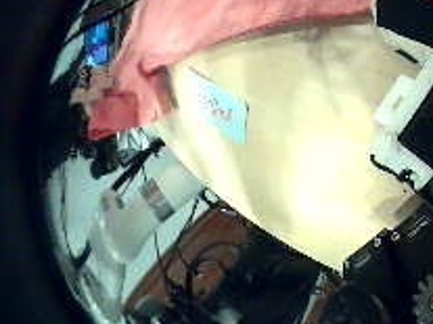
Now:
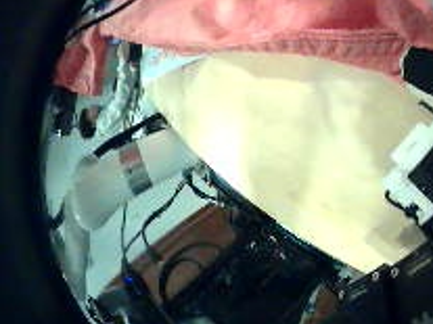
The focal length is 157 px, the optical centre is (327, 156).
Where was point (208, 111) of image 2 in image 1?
[213, 167]
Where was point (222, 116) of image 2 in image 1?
[226, 175]
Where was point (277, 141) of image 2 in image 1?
[270, 202]
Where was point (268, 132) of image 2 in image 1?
[263, 196]
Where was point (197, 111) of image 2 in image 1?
[203, 162]
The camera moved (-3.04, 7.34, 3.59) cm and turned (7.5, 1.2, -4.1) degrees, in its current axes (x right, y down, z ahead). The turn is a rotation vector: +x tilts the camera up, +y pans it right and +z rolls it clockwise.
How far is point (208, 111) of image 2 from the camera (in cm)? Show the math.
Same point in image 1: (213, 167)
Lens distortion: too large to triangulate
Depth by eye ≈ 13.8 cm
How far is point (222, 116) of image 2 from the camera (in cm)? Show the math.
Same point in image 1: (226, 175)
Lens distortion: too large to triangulate
Depth by eye ≈ 12.8 cm
